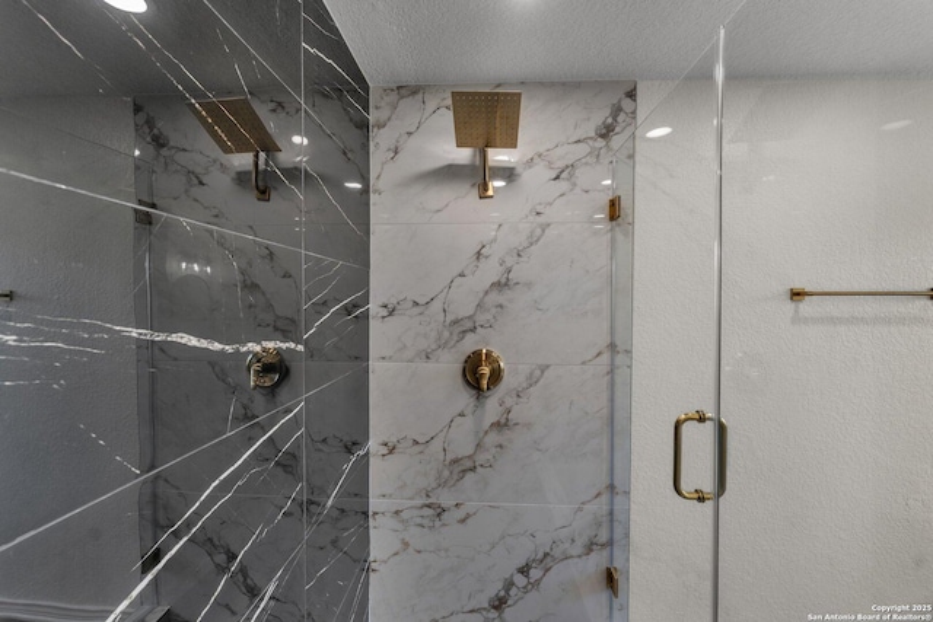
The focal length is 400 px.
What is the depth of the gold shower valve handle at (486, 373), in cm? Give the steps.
Edge pixels: (483, 348), (483, 393)
Physical size ≈ 16.0 cm
Size in pixels = 393 - 348 = 45 px
Depth = focal length · physical size / size in pixels = 400 · 16.0 / 45 = 142.2 cm
